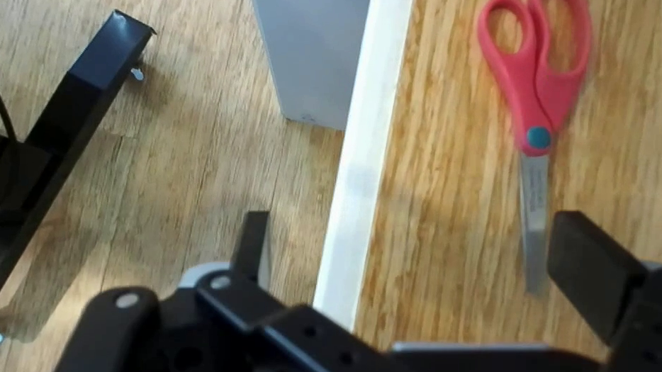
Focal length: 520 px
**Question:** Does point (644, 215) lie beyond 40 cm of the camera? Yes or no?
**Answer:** no

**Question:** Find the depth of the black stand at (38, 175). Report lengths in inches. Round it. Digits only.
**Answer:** 31

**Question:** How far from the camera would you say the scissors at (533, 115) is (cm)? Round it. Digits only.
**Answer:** 22

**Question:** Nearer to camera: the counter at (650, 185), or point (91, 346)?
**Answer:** point (91, 346)

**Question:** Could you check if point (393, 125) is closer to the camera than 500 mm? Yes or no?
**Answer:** yes

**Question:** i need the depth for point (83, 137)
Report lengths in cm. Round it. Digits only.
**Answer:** 84

